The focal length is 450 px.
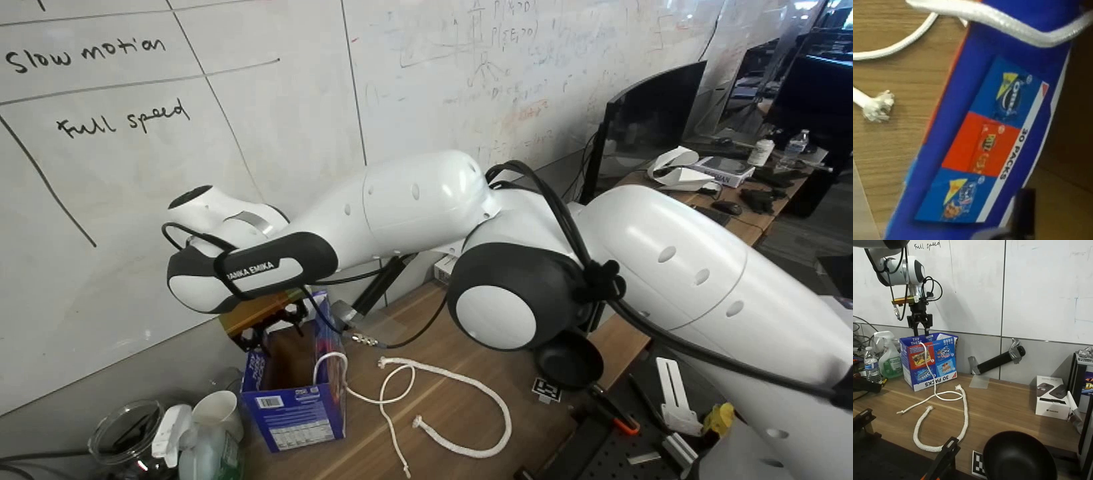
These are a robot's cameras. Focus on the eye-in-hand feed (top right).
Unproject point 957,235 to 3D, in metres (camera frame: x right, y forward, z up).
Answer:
(-0.008, 0.226, -0.058)

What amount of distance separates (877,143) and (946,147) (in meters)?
0.27

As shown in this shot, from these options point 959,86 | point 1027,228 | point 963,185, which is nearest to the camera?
point 1027,228

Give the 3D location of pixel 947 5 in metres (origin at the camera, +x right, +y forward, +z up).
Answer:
(-0.009, 0.176, 0.043)

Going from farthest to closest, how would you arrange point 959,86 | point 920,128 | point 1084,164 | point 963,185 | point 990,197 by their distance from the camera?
point 920,128 > point 1084,164 > point 990,197 > point 963,185 > point 959,86

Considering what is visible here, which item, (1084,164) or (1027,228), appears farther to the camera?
(1084,164)

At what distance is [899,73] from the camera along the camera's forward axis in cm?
43.6

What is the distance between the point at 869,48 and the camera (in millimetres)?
438

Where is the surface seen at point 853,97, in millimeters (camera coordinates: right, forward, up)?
(-108, 441, 20)

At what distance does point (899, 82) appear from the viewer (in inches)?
17.23

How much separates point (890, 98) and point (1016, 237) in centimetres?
33.1

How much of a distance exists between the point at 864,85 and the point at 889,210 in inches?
4.90

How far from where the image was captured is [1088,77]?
38.9 cm

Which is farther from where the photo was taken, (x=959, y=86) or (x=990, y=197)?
(x=990, y=197)

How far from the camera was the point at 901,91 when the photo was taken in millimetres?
438

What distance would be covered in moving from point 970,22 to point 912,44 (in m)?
0.26

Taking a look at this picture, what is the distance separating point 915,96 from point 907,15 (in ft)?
0.24

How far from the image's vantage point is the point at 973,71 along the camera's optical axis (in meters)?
0.18

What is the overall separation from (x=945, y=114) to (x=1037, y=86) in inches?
2.20

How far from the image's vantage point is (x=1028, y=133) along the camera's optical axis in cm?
23.0

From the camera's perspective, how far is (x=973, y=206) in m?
0.22

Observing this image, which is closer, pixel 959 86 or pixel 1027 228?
pixel 1027 228

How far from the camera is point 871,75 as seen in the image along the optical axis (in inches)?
17.45
